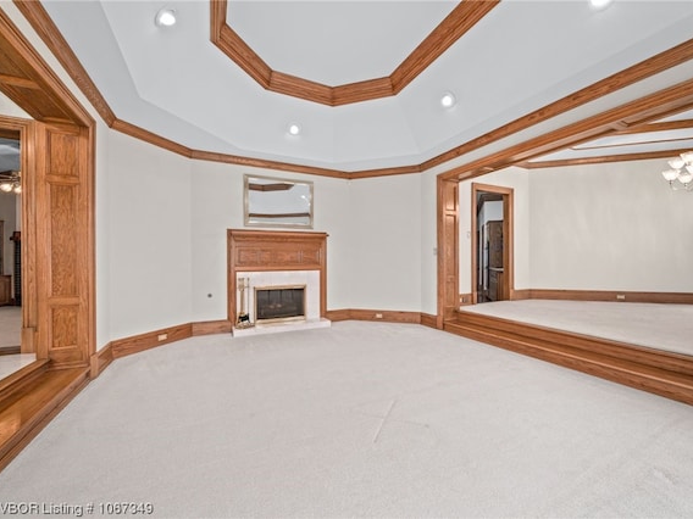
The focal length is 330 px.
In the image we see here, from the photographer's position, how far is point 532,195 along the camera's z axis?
23.1 feet

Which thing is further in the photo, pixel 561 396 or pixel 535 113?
pixel 535 113

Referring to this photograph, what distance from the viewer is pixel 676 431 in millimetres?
1964

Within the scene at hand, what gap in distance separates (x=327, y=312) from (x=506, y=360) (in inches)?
123

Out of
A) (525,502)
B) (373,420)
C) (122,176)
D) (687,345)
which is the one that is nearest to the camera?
(525,502)

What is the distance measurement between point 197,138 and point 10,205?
6510 mm

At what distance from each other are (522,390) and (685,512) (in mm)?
1337

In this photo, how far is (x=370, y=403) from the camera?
2507mm

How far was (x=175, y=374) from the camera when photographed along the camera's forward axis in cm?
328

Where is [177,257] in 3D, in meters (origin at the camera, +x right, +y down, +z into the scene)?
(-2.35, -0.02, 4.67)

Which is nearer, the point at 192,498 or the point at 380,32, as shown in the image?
the point at 192,498

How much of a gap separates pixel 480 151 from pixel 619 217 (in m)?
4.42

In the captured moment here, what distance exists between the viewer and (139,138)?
13.6 ft

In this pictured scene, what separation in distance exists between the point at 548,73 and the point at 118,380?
4.99 meters

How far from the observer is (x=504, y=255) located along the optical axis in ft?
22.8

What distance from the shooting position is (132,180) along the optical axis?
4064mm

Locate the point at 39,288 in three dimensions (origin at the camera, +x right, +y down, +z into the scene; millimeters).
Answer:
(-2830, 267, 3164)

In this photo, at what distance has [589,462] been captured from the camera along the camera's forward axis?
1697 millimetres

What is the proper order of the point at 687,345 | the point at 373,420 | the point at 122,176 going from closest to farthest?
the point at 373,420, the point at 687,345, the point at 122,176

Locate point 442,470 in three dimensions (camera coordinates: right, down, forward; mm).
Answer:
(506, 1111, 1684)

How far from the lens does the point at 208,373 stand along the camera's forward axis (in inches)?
130

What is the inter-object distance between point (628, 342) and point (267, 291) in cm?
473

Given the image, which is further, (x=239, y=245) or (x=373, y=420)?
(x=239, y=245)
